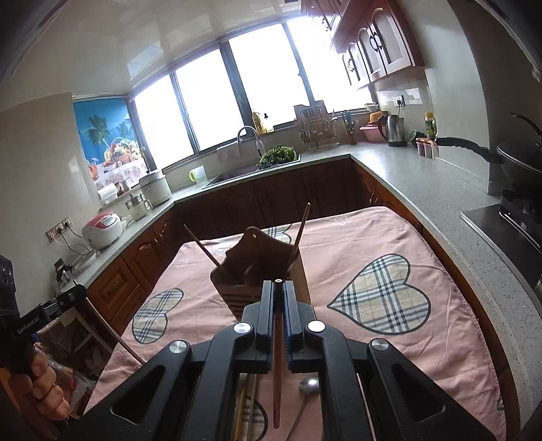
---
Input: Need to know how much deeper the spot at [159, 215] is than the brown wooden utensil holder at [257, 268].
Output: 40.6 inches
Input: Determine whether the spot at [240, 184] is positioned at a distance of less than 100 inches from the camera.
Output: yes
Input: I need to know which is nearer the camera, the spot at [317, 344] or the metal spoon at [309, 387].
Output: the spot at [317, 344]
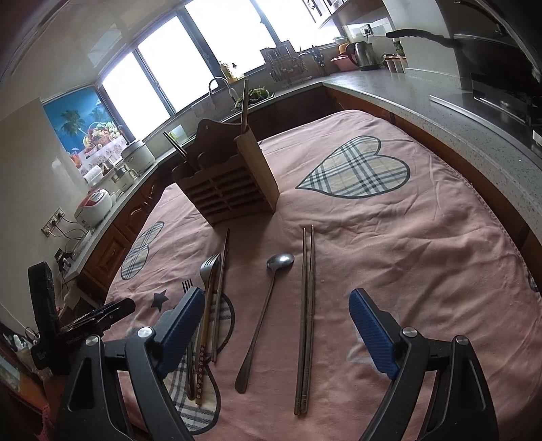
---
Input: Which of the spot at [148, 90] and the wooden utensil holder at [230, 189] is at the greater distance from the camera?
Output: the spot at [148, 90]
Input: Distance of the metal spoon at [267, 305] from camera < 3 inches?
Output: no
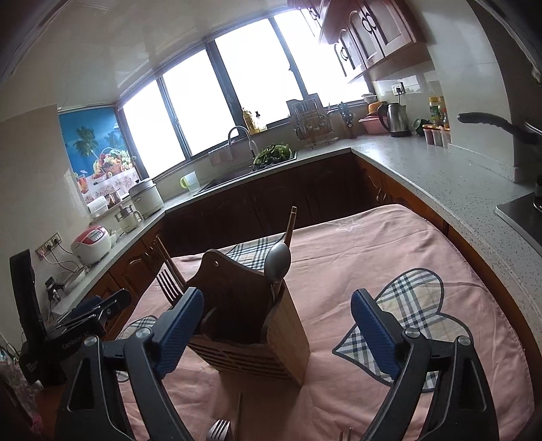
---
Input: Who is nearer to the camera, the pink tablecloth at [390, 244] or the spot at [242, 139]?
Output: the pink tablecloth at [390, 244]
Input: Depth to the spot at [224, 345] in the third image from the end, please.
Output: 2.5 inches
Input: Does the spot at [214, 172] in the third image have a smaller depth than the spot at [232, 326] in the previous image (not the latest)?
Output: no
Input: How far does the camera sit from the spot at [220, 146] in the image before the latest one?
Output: 11.3 inches
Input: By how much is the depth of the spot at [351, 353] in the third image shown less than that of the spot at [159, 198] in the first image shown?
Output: 53.9 inches
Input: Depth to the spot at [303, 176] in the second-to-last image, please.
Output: 14.7 inches
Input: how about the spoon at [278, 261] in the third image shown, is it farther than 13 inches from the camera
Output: no
